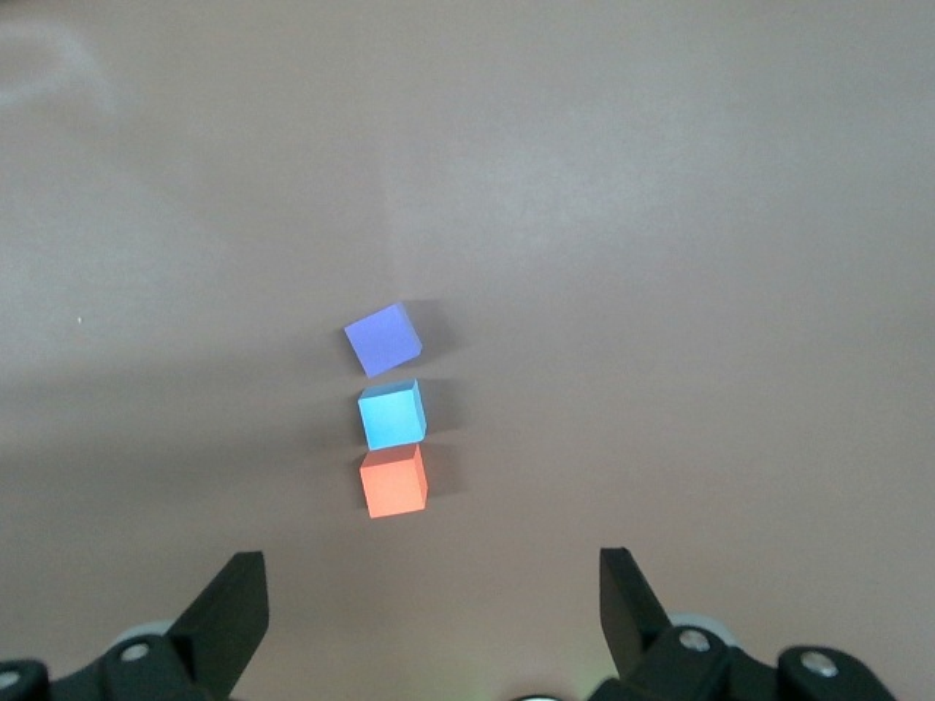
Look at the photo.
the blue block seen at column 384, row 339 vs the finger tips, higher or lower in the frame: higher
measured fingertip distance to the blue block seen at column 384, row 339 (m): 0.444
